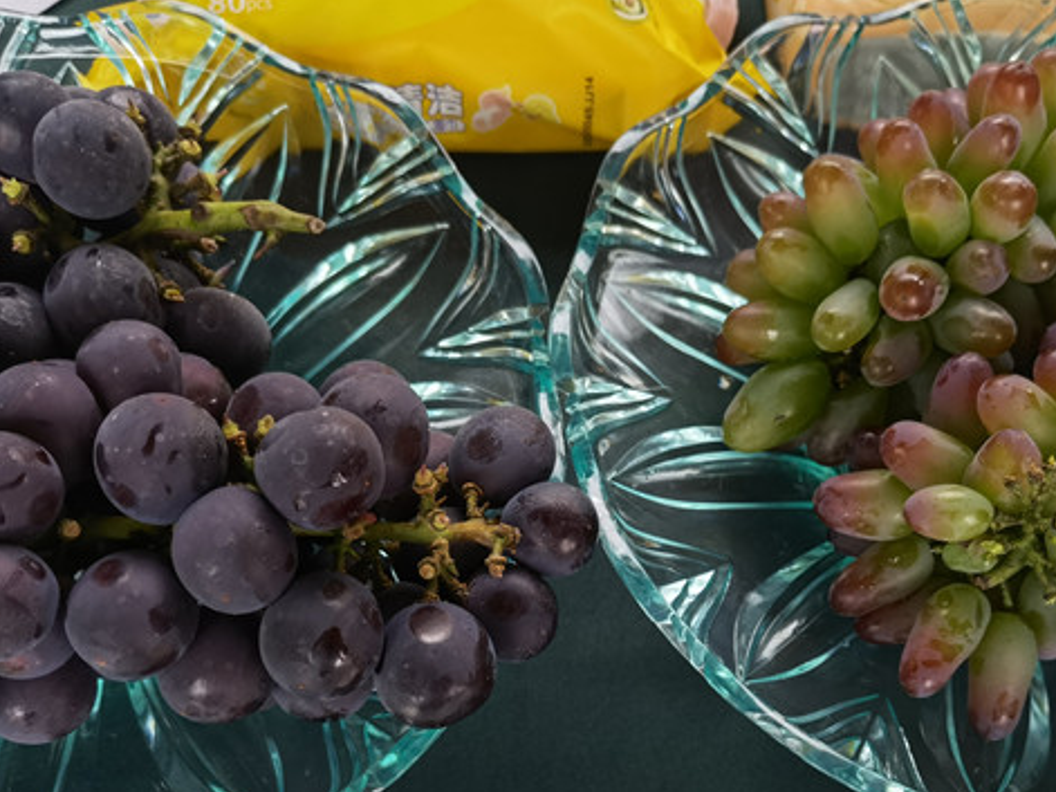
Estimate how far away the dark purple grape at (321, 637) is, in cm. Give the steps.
Endpoints: (321, 570), (321, 704)
Physical size: about 3.0 cm
Size in pixels = 704 - 570 = 134 px
Focal length: about 1260 px
Depth = focal length * physical size / size in pixels = 1260 * 3.0 / 134 = 28.2 cm
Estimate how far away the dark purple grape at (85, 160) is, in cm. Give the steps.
Endpoints: (93, 98), (93, 221)
Physical size: about 3.0 cm
Size in pixels = 221 - 98 = 123 px
Depth = focal length * physical size / size in pixels = 1260 * 3.0 / 123 = 30.7 cm
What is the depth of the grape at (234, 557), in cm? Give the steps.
Endpoints: (189, 506), (274, 601)
Physical size: about 2.9 cm
Size in pixels = sqrt((274 - 189)^2 + (601 - 506)^2) = 127 px
Depth = focal length * physical size / size in pixels = 1260 * 2.9 / 127 = 28.8 cm
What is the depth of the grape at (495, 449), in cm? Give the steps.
Endpoints: (448, 456), (556, 456)
Physical size: about 2.7 cm
Size in pixels = 556 - 448 = 108 px
Depth = focal length * physical size / size in pixels = 1260 * 2.7 / 108 = 31.5 cm
